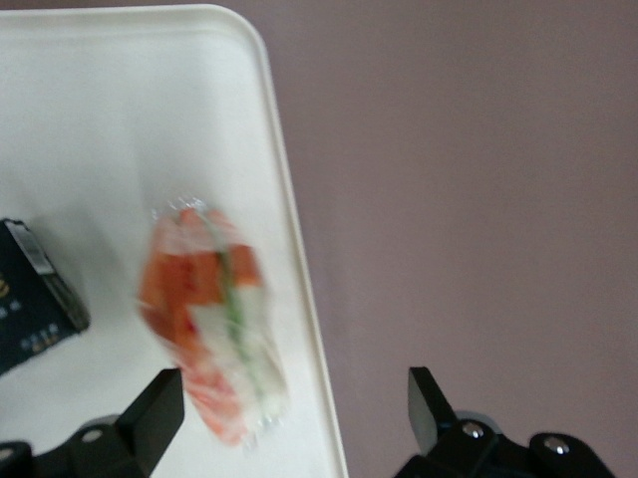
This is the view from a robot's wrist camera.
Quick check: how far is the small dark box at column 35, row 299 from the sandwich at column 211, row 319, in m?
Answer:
They're about 0.090 meters apart.
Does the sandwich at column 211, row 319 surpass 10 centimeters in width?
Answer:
no
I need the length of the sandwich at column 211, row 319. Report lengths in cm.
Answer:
That's around 15.4 centimeters.
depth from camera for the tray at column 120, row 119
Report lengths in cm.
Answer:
Maybe 23.8 centimeters.
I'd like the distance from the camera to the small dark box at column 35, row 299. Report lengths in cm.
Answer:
The camera is 19.8 centimeters from the small dark box at column 35, row 299.
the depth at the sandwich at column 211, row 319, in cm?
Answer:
The camera is 22.1 centimeters from the sandwich at column 211, row 319.
